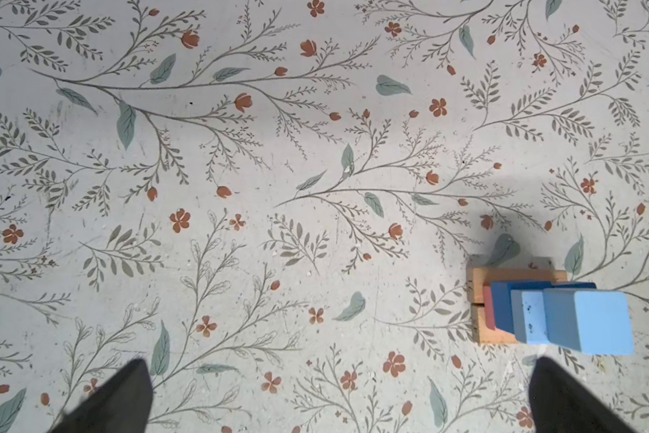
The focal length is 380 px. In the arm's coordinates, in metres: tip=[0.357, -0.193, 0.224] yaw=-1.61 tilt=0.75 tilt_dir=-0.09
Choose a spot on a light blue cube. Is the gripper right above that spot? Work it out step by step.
Light blue cube: pixel (586, 314)
Where the gripper would land: (323, 313)
Error right in the picture ≈ 0.140 m
Error up in the picture ≈ 0.004 m
Picture right, in the arm's axes = (cos(yaw), sin(yaw)) = (cos(-1.61), sin(-1.61)) = (-0.039, -0.999)
Picture up, in the arm's axes = (-sin(yaw), cos(yaw)) = (0.999, -0.039)
Move = error right · picture right + error up · picture up = 0.140 · (-0.039, -0.999) + 0.004 · (0.999, -0.039) = (-0.001, -0.140) m
New position = tip + move = (0.357, -0.193) + (-0.001, -0.140) = (0.356, -0.333) m
Distance to move = √((-0.001)² + (-0.140)²) = 0.140 m
Lined up (within 0.02 m)? 0.140 ≥ 0.02, so no
